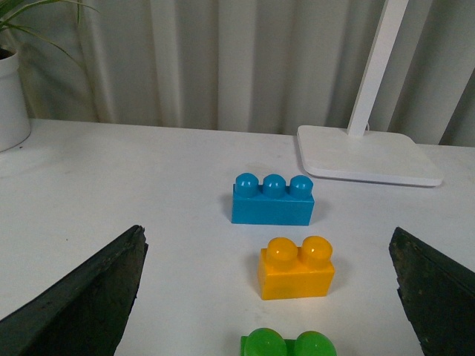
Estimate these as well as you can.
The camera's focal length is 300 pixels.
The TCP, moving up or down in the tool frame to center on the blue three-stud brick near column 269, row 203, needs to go 13.2 cm down.
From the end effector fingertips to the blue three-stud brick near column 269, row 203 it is 25.4 cm.
